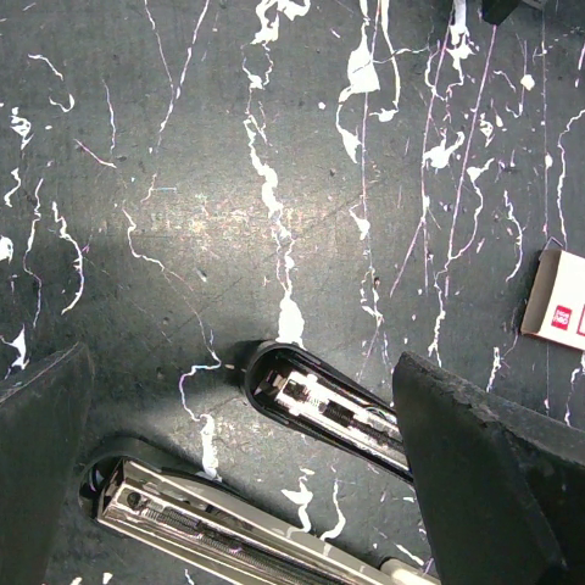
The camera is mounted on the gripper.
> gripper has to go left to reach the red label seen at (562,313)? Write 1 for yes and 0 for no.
0
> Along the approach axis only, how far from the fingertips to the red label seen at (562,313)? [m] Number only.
0.060
